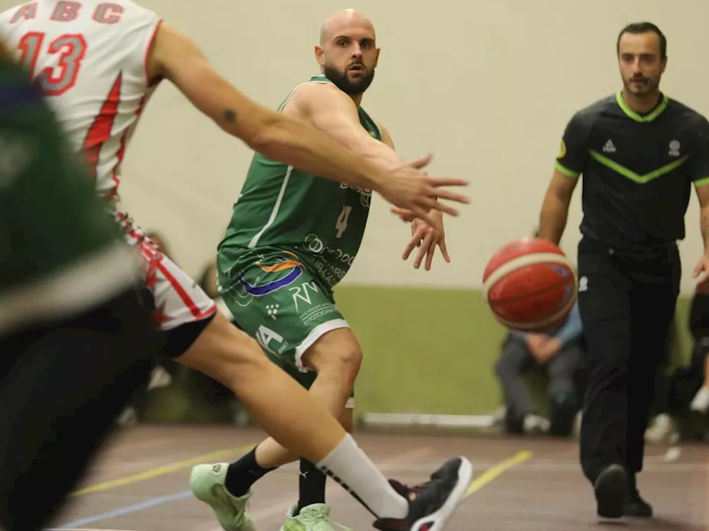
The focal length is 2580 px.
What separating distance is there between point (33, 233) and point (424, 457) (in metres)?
15.2

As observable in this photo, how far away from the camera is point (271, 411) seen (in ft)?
22.8

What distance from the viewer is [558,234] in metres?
12.7

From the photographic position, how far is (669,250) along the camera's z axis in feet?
40.8

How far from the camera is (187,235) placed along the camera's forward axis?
25.8m

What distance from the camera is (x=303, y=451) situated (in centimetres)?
716

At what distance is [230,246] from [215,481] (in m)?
1.00

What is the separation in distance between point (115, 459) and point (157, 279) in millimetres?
11140

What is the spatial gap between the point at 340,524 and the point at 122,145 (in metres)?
5.04

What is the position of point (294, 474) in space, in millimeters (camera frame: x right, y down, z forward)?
(-372, 1300, 16021)

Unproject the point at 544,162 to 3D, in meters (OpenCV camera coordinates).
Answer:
(1.82, -0.99, 24.71)

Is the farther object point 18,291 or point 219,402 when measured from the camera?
point 219,402

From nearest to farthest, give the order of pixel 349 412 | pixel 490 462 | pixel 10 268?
pixel 10 268 < pixel 349 412 < pixel 490 462

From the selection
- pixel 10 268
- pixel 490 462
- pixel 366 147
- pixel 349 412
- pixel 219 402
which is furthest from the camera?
pixel 219 402

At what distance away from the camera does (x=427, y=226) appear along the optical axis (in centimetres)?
936

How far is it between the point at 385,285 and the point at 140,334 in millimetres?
20521

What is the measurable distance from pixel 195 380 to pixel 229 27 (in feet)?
12.1

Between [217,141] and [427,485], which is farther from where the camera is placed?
[217,141]

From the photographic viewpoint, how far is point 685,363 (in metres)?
23.4

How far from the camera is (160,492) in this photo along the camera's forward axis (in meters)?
14.1

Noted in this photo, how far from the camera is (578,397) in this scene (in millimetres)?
22705

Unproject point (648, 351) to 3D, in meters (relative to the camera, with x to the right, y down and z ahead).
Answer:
(1.42, 0.42, 12.43)

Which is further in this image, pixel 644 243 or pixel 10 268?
pixel 644 243
